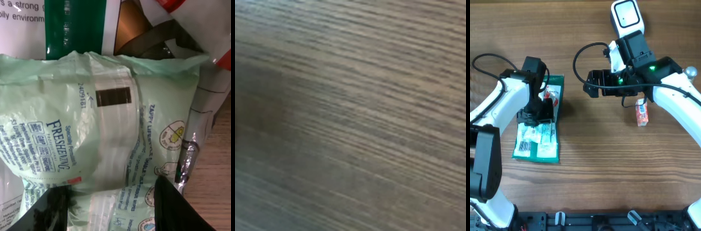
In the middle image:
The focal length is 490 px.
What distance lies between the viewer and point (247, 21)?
236 millimetres

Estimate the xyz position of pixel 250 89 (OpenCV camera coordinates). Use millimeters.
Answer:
(-50, -13, 239)

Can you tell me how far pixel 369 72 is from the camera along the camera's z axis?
0.734 ft

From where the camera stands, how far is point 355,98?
227 mm

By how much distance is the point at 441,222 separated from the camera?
0.224 meters

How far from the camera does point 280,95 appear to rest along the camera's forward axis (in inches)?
9.28

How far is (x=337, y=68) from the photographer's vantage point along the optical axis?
227 mm

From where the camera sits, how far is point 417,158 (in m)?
0.223

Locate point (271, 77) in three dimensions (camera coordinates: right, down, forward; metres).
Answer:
(-0.039, -0.019, 0.236)

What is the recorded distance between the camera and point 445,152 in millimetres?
220

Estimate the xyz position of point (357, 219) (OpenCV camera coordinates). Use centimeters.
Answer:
(0.2, 4.8, 23.3)

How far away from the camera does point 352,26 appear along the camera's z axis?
22.3cm
